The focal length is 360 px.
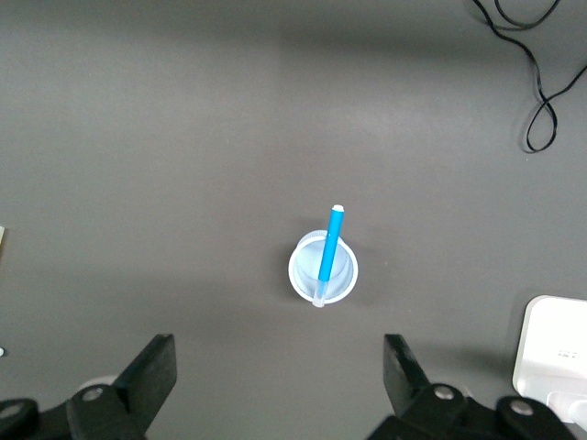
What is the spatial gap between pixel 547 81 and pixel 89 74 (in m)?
0.692

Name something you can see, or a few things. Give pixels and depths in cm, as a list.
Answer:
- marker (326, 249): 44.2 cm
- cup (298, 275): 51.0 cm

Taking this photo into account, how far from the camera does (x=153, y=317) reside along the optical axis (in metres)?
0.588

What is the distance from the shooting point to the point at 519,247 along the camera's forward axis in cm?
54.4

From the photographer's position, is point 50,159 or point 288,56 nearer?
point 288,56

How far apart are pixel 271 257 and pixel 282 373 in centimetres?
19.8

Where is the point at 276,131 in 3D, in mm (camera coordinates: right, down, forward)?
(-30, -138, 544)

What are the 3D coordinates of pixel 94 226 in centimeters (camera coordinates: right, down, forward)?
(-33.0, 0.9, 57.7)

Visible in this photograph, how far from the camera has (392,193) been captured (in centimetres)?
54.6

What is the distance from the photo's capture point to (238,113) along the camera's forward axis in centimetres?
54.4

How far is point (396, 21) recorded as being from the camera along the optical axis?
51.7 centimetres

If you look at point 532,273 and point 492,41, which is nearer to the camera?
point 492,41

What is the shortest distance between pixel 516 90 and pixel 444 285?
0.311 metres

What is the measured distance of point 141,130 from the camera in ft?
1.821

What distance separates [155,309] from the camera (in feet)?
1.924

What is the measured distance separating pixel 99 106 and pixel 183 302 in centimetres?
33.9

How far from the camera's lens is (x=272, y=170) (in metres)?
0.551
